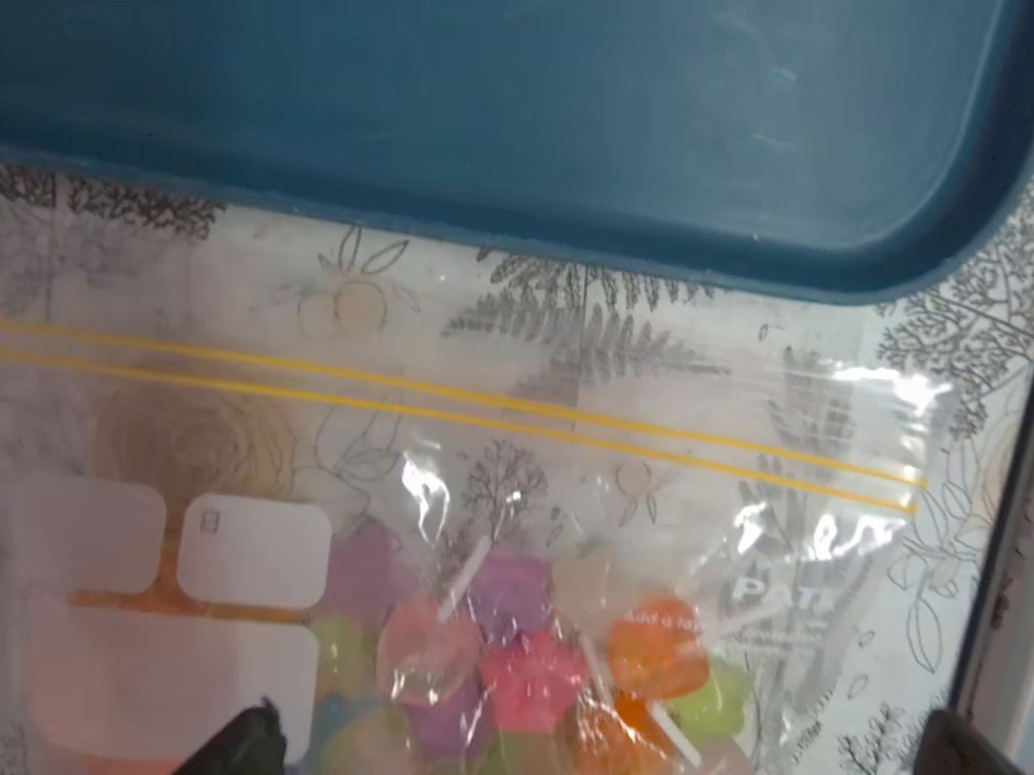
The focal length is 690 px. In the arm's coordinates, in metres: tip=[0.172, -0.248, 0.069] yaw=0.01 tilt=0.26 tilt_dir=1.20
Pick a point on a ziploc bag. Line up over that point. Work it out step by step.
Ziploc bag: pixel (532, 601)
Spot straight below the gripper: (583, 528)
Gap right in the image ≈ -0.011 m
Gap up in the image ≈ -0.014 m
Image right, in the arm's axes = (cos(yaw), sin(yaw)) = (cos(0.01), sin(0.01)) = (1.000, 0.010)
Image up, in the arm's axes = (-sin(yaw), cos(yaw)) = (-0.010, 1.000)
Move = gap right × image right + gap up × image up = -0.011 × (1.000, 0.010) + (-0.014) × (-0.010, 1.000) = (-0.011, -0.014) m
New position = tip + move = (0.172, -0.248) + (-0.011, -0.014) = (0.161, -0.262) m
Distance to move = √((-0.011)² + (-0.014)²) = 0.018 m
Lined up to begin with (within 0.02 m)? 0.018 < 0.02, so yes
